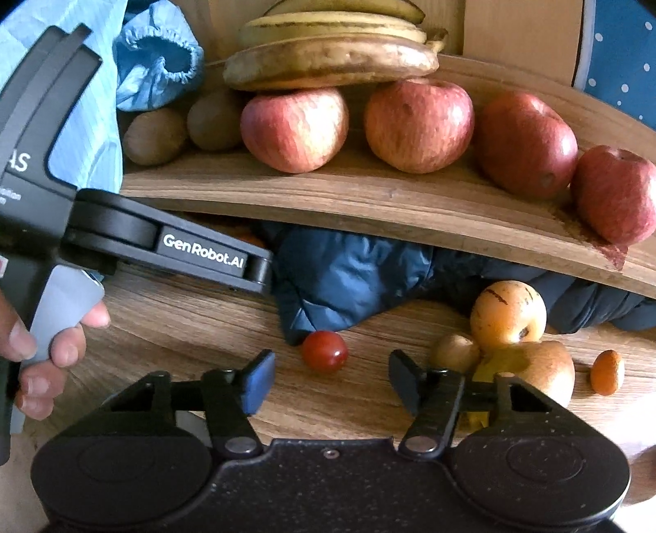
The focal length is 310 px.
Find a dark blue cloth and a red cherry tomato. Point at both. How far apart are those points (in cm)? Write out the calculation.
Dark blue cloth: pixel (333, 280), depth ≈ 17.2 cm
Red cherry tomato: pixel (324, 350), depth ≈ 16.0 cm
Offset across the image ≈ 3.8 cm
Depth offset = 17.2 - 16.0 = 1.2 cm
Straight-line distance = sqrt(offset across the image^2 + depth offset^2) = sqrt(3.8^2 + 1.2^2) = 4.0 cm
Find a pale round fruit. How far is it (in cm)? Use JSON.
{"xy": [509, 313], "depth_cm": 14.0}
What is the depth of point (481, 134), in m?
0.148
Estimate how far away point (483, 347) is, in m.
0.149
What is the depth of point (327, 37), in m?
0.113
